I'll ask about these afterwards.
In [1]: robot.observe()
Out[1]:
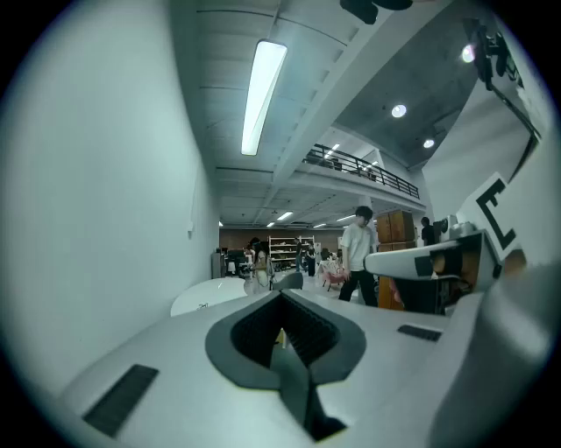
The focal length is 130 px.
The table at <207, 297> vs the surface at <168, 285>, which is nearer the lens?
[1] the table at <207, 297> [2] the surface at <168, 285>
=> [2]
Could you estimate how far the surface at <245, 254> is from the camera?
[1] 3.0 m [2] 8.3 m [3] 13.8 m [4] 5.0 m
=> [4]
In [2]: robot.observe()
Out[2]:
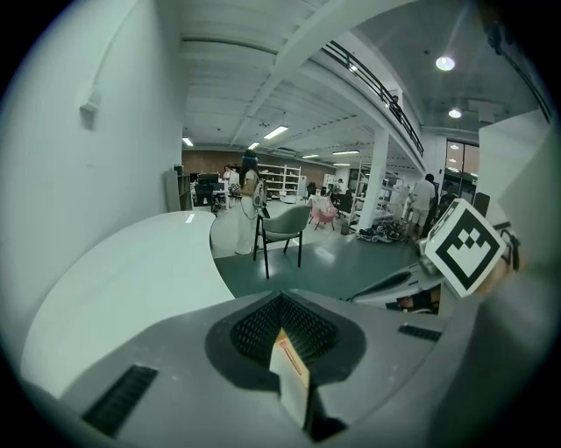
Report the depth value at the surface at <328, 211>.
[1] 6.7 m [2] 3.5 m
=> [2]
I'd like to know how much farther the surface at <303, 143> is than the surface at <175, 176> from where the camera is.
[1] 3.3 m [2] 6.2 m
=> [1]
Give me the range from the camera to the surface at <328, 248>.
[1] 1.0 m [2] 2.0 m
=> [2]
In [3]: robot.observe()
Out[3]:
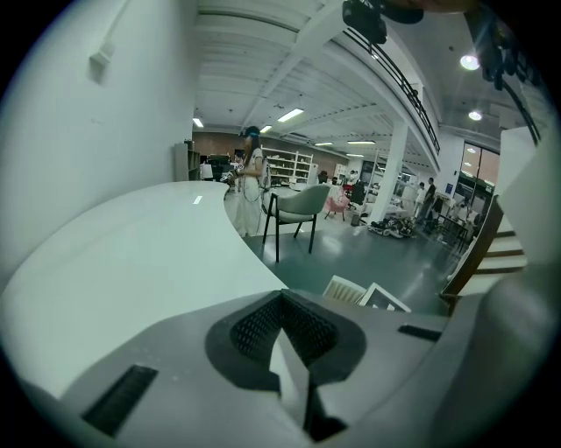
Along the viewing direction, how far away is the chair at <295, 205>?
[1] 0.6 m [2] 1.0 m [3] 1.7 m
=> [2]
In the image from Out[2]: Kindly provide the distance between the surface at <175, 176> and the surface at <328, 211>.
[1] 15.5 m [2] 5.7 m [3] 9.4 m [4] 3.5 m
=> [4]
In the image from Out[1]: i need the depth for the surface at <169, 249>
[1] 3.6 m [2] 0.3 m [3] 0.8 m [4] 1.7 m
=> [3]
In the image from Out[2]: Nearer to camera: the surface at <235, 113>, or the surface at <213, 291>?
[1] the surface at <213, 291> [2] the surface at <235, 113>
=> [1]
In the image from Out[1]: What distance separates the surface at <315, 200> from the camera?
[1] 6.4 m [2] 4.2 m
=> [2]
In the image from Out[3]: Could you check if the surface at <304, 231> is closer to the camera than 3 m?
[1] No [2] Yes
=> [2]
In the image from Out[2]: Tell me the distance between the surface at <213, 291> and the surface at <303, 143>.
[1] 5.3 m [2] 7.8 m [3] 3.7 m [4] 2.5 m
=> [1]
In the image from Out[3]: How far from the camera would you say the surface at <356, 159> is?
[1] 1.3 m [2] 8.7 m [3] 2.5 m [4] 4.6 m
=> [4]
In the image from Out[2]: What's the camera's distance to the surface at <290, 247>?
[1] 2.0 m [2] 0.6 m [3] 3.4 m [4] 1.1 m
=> [1]
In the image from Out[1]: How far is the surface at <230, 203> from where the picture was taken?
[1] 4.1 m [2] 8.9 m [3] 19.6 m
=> [1]
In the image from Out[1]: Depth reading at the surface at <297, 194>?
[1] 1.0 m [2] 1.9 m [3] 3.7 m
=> [3]
